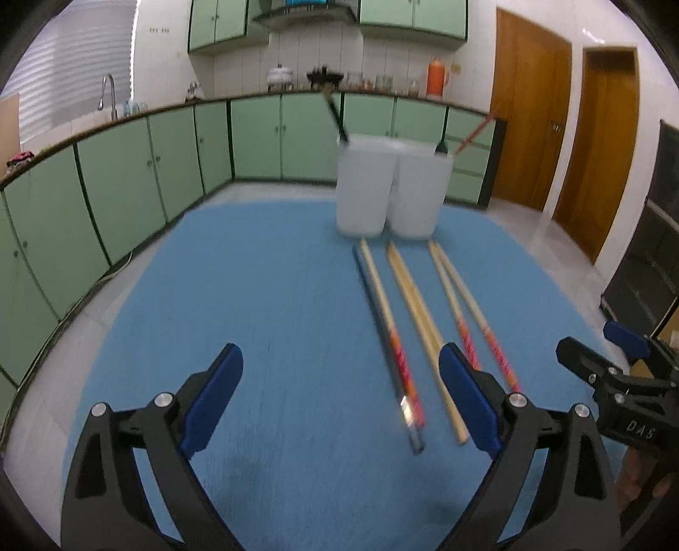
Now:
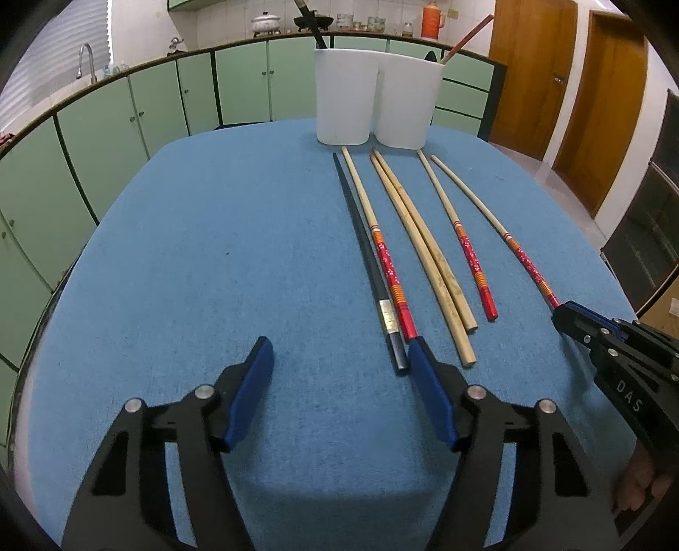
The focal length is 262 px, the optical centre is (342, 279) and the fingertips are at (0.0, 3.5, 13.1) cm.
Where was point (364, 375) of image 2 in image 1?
[384, 456]
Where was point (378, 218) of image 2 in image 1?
[394, 320]
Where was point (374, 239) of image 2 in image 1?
[391, 342]
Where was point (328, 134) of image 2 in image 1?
[348, 225]
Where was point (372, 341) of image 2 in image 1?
[393, 429]
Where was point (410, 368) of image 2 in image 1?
[424, 447]
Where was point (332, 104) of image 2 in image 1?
[353, 198]
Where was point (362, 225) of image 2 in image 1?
[382, 327]
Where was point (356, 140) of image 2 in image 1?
[372, 231]
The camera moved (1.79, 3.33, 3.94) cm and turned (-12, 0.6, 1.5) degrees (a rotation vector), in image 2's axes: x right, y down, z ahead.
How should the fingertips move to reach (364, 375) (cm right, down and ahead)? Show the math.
In image 1: (384, 456)
Lens distortion: too large to triangulate
Depth by eye ≈ 11.7 cm
Right of the camera ≈ 1.1 cm
Down from the camera ≈ 4.6 cm
From the fingertips = (right, down, depth) − fingertips = (1.1, 4.6, 11.7) − (0.0, 3.5, 13.1) = (1.1, 1.1, -1.4) cm
Between the fingers? yes
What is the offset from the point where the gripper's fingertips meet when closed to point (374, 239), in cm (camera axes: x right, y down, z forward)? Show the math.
In image 1: (391, 342)
Lens distortion: small
Without the rotation = (391, 342) rotated by (12, -0.6, -1.5) degrees = (388, 285)
Shift in y = 285 − 239 = 46 px
Pixels from centre = 285 − 279 = 6 px
Depth = (focal length × move down − pixels from centre × move ahead) / shift = (262 × 3.33 − 6 × 3.94) / 46 = (872.46 − 23.64) / 46 = 848.82 / 46 = 18.5 cm
Right of the camera = (x − centre x) × depth / focal length = (374 − 342) × 18.5 / 262 = 2.3 cm
Down from the camera = (y − centre y) × depth / focal length = (239 − 279) × 18.5 / 262 = -2.8 cm
From the fingertips = (right, down, depth) − fingertips = (2.3, -2.8, 18.5) − (0.0, 3.5, 13.1) = (2.3, -6.3, 5.4) cm
Between the fingers? no
